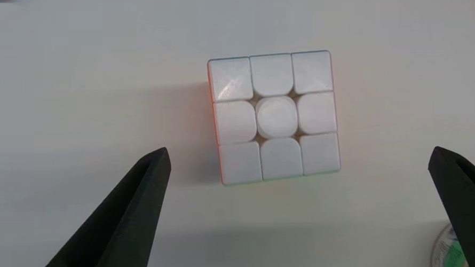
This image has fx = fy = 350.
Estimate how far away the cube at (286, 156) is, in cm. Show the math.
True span ≈ 1.8 cm
Edge pixels: (261, 160), (301, 155)
Apparent span = √((301 - 261)² + (160 - 155)²) = 40 px
Depth = focal length · true span / apparent span = 350 · 1.8 / 40 = 15.8 cm
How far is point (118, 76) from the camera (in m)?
0.196
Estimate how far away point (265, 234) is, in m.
0.216
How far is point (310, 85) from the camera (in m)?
0.157
